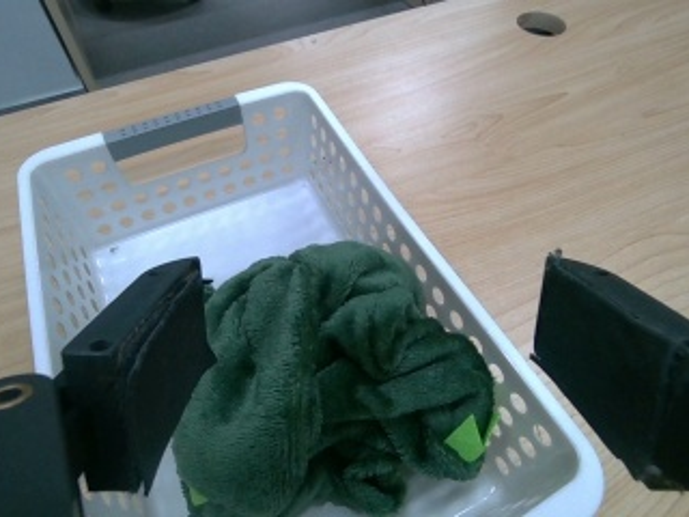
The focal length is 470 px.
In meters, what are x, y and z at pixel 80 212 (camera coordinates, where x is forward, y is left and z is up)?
(0.274, 0.159, 0.028)

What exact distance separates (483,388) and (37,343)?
0.179 metres

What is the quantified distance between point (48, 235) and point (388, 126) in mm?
260

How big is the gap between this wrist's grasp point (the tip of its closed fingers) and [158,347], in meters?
0.053

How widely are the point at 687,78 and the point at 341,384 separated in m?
0.452

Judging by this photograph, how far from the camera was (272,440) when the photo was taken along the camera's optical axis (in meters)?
0.146

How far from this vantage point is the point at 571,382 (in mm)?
90

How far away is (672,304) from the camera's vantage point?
290 millimetres

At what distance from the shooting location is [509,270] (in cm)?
30.2

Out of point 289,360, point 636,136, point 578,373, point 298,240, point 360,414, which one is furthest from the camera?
point 636,136

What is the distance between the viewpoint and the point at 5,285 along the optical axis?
0.283 metres

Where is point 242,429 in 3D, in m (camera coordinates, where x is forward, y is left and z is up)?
(0.151, 0.033, -0.056)

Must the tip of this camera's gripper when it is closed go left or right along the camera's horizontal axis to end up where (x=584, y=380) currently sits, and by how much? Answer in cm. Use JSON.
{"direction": "right", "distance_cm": 3.9}

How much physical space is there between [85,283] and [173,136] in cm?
9.9

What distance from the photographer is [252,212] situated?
32.0cm

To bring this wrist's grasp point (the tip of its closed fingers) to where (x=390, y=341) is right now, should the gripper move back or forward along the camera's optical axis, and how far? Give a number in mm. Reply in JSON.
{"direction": "forward", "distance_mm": 75}

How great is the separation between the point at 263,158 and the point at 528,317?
194 mm

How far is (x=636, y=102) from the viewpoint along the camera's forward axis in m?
0.409

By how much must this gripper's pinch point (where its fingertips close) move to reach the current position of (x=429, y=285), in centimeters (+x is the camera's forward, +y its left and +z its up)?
(10.7, -3.5, -0.5)

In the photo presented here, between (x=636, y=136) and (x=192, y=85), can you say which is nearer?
(x=636, y=136)

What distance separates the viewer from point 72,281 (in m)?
0.238

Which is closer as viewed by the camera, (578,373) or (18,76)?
(578,373)

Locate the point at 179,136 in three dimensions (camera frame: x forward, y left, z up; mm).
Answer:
(273, 98, 72)

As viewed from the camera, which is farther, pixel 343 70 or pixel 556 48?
pixel 556 48

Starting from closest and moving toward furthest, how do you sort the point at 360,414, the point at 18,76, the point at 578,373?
the point at 578,373
the point at 360,414
the point at 18,76

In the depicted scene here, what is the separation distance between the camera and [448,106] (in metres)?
0.400
